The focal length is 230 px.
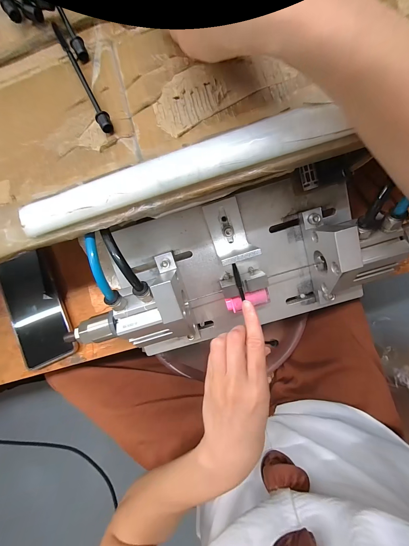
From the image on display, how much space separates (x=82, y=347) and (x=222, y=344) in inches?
8.47

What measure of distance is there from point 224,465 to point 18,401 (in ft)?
5.29

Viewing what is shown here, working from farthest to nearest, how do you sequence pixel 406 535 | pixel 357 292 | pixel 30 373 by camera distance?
pixel 30 373, pixel 357 292, pixel 406 535

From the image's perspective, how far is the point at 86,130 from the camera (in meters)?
0.19

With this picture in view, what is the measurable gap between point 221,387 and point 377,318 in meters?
0.80

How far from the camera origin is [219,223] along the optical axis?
254 millimetres

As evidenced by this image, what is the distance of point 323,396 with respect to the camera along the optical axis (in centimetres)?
38.9

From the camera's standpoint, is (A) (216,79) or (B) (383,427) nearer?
(A) (216,79)

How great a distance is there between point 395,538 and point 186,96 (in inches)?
14.00

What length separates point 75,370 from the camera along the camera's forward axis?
0.40 m

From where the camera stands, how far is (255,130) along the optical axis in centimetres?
16.1

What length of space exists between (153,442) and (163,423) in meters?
0.03

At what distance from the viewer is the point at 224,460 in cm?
20.6

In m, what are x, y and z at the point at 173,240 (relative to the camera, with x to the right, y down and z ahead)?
(-0.035, -0.037, 0.263)

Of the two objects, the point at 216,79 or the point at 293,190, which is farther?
the point at 293,190

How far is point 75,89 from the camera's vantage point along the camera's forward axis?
0.643 ft

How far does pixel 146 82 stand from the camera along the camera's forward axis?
0.19 metres

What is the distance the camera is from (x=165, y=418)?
0.39 meters

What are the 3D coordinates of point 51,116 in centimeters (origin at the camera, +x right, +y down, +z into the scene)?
(-13.0, -13.3, 19.6)

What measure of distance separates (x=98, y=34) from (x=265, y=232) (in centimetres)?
23.4

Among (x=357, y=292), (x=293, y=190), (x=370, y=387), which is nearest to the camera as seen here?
(x=293, y=190)

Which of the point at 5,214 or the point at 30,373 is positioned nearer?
the point at 5,214

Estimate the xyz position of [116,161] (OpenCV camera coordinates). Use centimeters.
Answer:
(-7.2, -9.0, 18.7)
